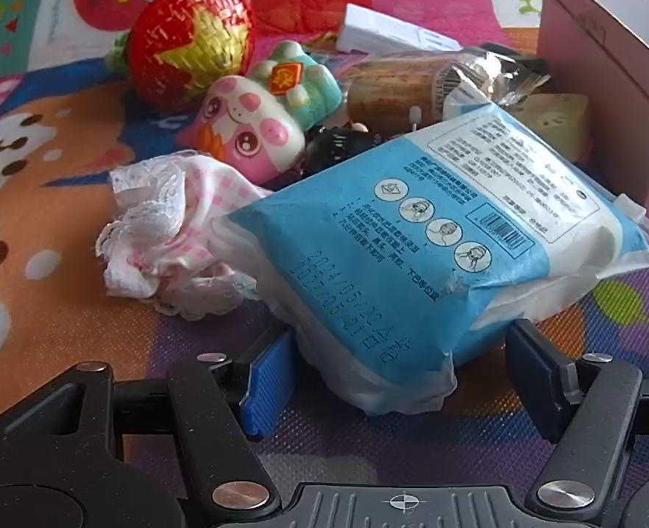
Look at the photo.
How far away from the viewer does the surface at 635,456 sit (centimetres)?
12.4 centimetres

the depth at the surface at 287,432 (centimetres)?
15.1 centimetres

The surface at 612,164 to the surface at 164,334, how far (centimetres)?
19.5 centimetres

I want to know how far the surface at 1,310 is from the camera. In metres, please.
0.190 metres

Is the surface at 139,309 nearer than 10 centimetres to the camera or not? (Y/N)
N

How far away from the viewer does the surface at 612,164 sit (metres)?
0.216 metres

